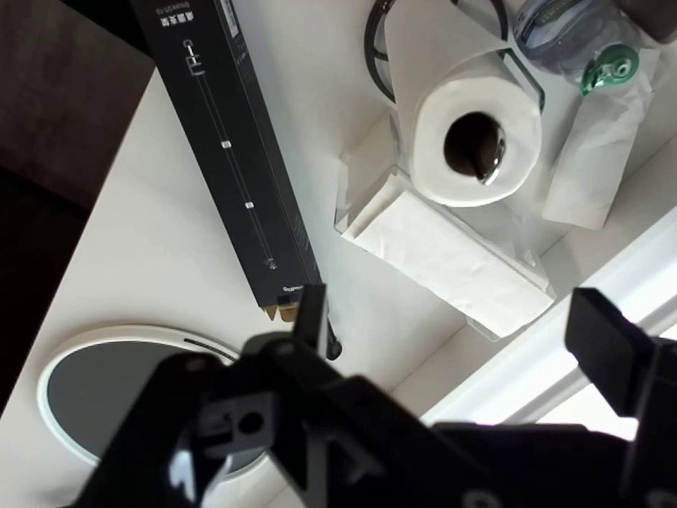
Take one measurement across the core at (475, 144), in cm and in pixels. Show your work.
Real size ≈ 4.2 cm
Endpoints: (460, 174), (490, 115)
Size in the image = √((490 - 460)² + (174 - 115)²) = 66 px
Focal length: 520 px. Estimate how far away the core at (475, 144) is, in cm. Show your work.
Distance = focal length · real size / size in the image = 520 · 4.2 / 66 = 33.1 cm
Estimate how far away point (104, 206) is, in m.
0.74
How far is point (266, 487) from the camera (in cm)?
116.6
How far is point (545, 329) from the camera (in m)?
0.74
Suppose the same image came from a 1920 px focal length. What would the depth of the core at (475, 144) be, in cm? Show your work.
Distance = focal length · real size / size in the image = 1920 · 4.2 / 66 = 122.2 cm
